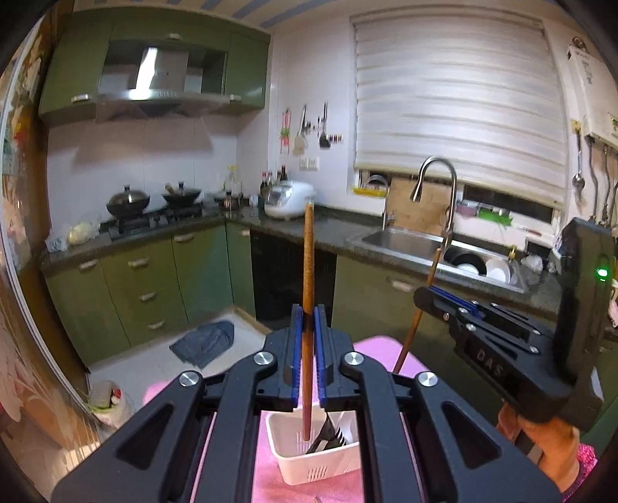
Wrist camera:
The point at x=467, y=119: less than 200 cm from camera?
yes
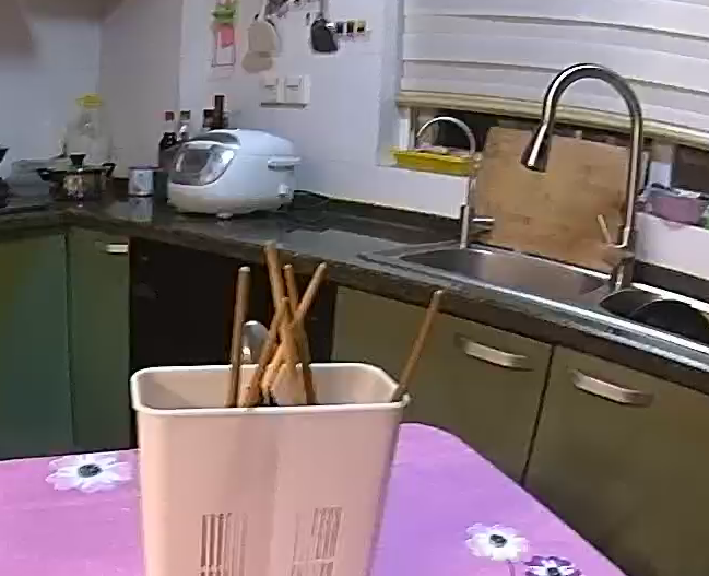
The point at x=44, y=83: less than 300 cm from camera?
yes
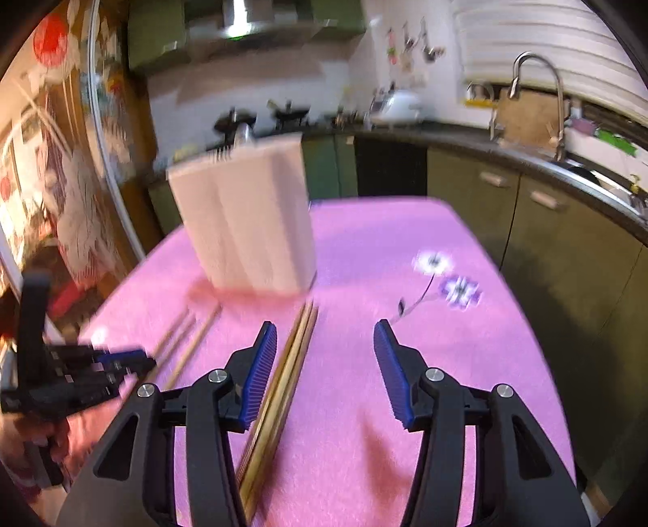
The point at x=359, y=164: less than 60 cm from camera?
no
